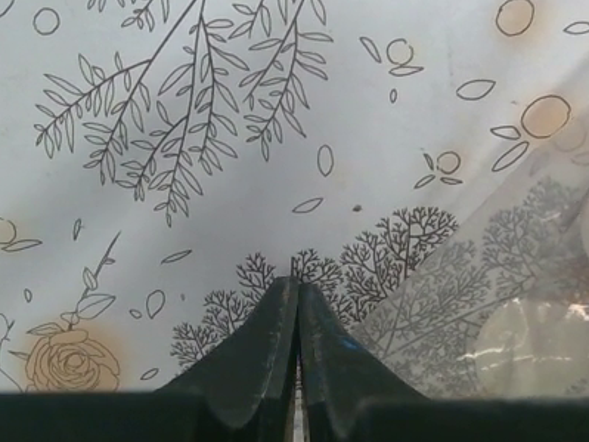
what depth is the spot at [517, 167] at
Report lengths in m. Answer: Roughly 0.138 m from the viewpoint.
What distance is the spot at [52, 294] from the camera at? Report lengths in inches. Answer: I'd say 6.2 in.
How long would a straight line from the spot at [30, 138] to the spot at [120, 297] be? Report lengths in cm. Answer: I get 4.7 cm.
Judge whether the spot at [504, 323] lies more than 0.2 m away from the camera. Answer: Nope
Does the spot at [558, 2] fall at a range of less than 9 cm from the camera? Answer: Nope
